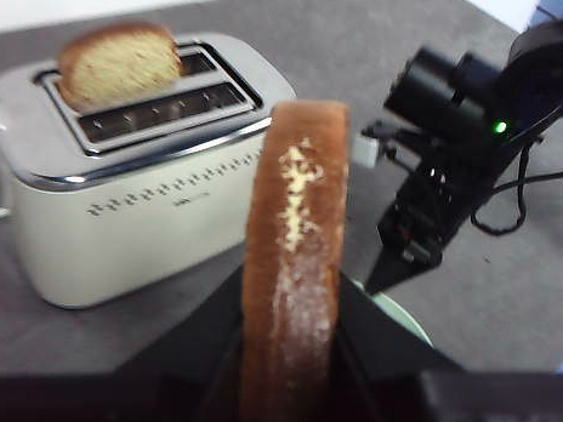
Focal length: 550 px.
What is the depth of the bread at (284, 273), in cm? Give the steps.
Physical span ≈ 1.6 cm
Edge pixels: (242, 270), (339, 278)
Span in the image = sqrt((339 - 242)^2 + (278 - 270)^2) = 97 px
Depth = focal length * physical span / span in the image = 550 * 1.6 / 97 = 9.1 cm
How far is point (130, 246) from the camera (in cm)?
46.6
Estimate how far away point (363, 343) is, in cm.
8.7
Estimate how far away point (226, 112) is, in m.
0.467
